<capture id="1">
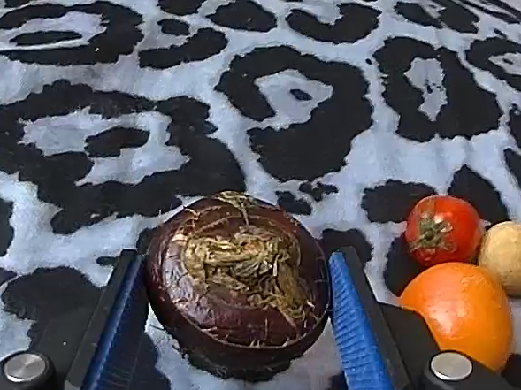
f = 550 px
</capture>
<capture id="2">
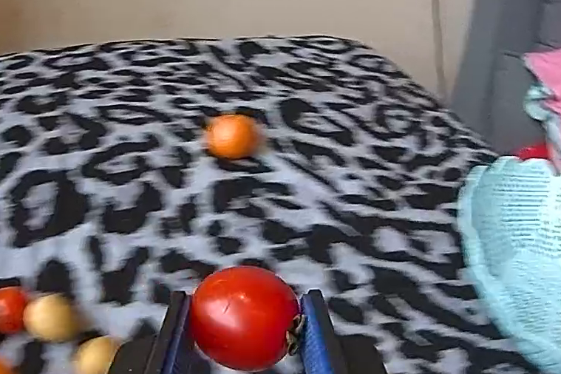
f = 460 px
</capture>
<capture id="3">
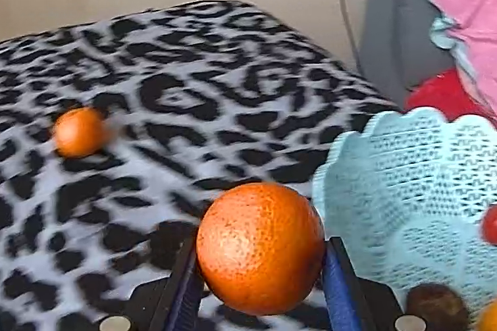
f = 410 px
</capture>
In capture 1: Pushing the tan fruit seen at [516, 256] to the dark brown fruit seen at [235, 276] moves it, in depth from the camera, closer
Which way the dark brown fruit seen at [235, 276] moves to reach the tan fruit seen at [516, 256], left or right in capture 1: right.
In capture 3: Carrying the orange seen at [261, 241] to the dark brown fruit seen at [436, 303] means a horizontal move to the right in the frame.
